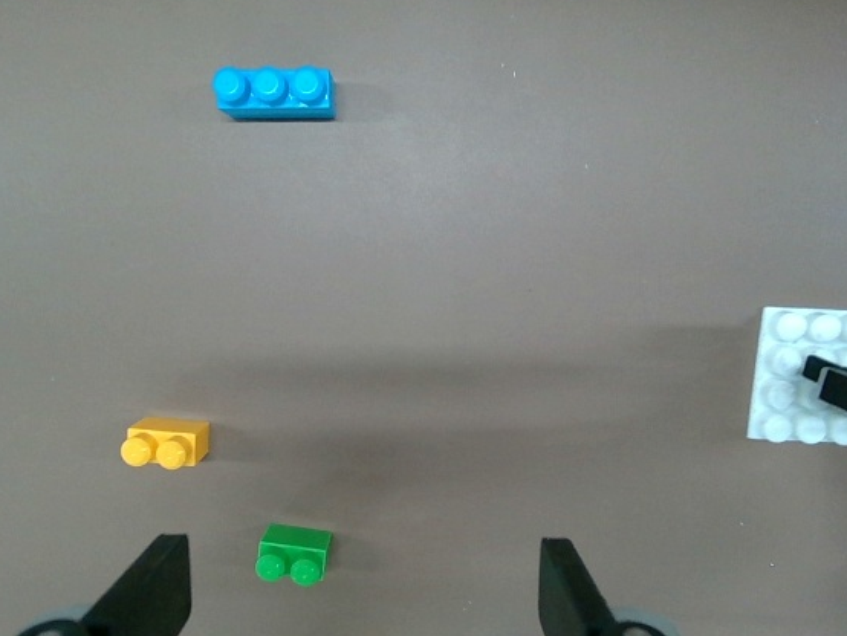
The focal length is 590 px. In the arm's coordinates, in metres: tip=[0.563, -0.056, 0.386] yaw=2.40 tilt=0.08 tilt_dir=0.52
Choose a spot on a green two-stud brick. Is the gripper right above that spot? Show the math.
Green two-stud brick: pixel (294, 554)
Where the gripper would land: (404, 323)
Offset right in the picture ≈ -0.105 m
Offset up in the picture ≈ -0.206 m
Picture right, in the arm's axes = (cos(yaw), sin(yaw)) = (cos(2.40), sin(2.40)) = (-0.737, 0.675)
Picture up, in the arm's axes = (-sin(yaw), cos(yaw)) = (-0.675, -0.737)
Move = offset right × picture right + offset up × picture up = -0.105 × (-0.737, 0.675) + (-0.206) × (-0.675, -0.737) = (0.216, 0.081) m
New position = tip + move = (0.563, -0.056) + (0.216, 0.081) = (0.779, 0.025) m
Distance to move = √(0.216² + 0.081²) = 0.231 m
Lined up (within 0.02 m)? 0.231 ≥ 0.02, so no
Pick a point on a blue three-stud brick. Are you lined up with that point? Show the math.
Blue three-stud brick: pixel (274, 90)
Where the gripper would land: (404, 323)
Offset right in the picture ≈ -0.101 m
Offset up in the picture ≈ 0.200 m
Picture right, in the arm's axes = (cos(yaw), sin(yaw)) = (cos(2.40), sin(2.40)) = (-0.737, 0.675)
Picture up, in the arm's axes = (-sin(yaw), cos(yaw)) = (-0.675, -0.737)
Move = offset right × picture right + offset up × picture up = -0.101 × (-0.737, 0.675) + 0.200 × (-0.675, -0.737) = (-0.061, -0.216) m
New position = tip + move = (0.563, -0.056) + (-0.061, -0.216) = (0.502, -0.272) m
Distance to move = √((-0.061)² + (-0.216)²) = 0.224 m
Lined up (within 0.02 m)? 0.224 ≥ 0.02, so no
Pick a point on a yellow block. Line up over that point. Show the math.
Yellow block: pixel (165, 442)
Where the gripper would land: (404, 323)
Offset right in the picture ≈ -0.214 m
Offset up in the picture ≈ -0.095 m
Picture right, in the arm's axes = (cos(yaw), sin(yaw)) = (cos(2.40), sin(2.40)) = (-0.737, 0.675)
Picture up, in the arm's axes = (-sin(yaw), cos(yaw)) = (-0.675, -0.737)
Move = offset right × picture right + offset up × picture up = -0.214 × (-0.737, 0.675) + (-0.095) × (-0.675, -0.737) = (0.222, -0.074) m
New position = tip + move = (0.563, -0.056) + (0.222, -0.074) = (0.785, -0.130) m
Distance to move = √(0.222² + (-0.074)²) = 0.234 m
Lined up to begin with (within 0.02 m)? 0.234 ≥ 0.02, so no
